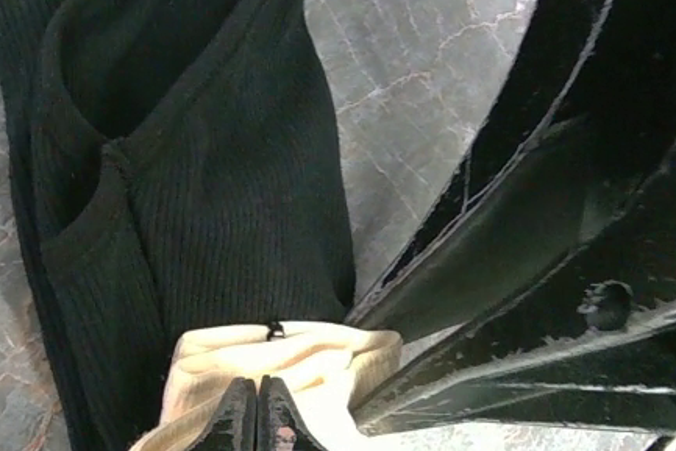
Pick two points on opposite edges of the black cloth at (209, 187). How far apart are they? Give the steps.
Real size ~ 8.6 cm
Opposite edges: (15, 223), (338, 164)
Size in pixels = sqrt((338 - 15)**2 + (223 - 164)**2) = 328 px
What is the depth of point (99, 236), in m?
0.150
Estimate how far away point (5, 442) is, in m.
0.152
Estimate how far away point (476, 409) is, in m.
0.162
